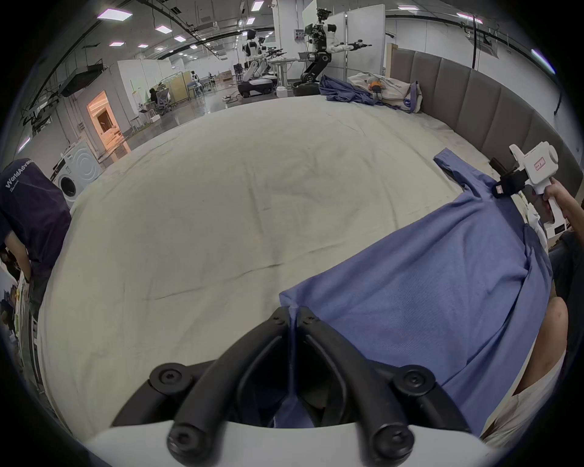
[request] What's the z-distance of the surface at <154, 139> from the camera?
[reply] ~20.2 in.
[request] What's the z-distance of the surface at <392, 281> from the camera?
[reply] ~5.4 in.
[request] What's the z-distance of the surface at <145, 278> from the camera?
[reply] ~6.2 in.
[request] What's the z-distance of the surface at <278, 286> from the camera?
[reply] ~5.9 in.
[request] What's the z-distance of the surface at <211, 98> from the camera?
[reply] ~139.1 in.
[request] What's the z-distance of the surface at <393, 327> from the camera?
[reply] ~4.5 in.
